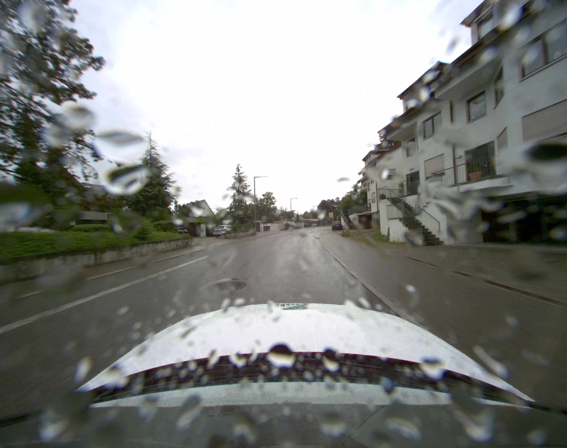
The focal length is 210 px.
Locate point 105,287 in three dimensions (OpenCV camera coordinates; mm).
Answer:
(-4548, 1597, 5293)

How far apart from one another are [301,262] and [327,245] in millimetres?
6790

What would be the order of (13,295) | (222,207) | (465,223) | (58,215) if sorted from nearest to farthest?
(13,295) < (58,215) < (465,223) < (222,207)

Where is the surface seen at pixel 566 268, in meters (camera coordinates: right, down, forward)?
(6.69, 1.09, 5.09)

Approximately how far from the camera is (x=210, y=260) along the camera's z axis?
31.2ft

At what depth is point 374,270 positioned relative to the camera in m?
6.57

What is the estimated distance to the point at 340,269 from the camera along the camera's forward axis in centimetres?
731

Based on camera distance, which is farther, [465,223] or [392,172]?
[392,172]

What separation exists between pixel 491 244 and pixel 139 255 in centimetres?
1735

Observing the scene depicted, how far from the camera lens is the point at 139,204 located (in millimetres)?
19877

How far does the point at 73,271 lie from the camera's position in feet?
22.8

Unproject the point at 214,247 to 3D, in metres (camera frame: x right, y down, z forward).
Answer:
(-5.03, 1.65, 14.52)

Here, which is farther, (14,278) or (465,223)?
(465,223)

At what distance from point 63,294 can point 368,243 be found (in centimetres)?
1386

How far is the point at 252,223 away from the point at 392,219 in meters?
19.9

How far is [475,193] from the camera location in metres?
10.3

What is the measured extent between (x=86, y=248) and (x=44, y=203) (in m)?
5.63

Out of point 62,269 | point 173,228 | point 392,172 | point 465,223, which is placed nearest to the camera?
point 62,269

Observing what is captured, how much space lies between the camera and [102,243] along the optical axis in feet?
26.9

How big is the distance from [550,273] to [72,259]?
13.1m

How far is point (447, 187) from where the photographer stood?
1108 centimetres

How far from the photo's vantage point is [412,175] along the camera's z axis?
702 inches

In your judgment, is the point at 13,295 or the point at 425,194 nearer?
the point at 13,295
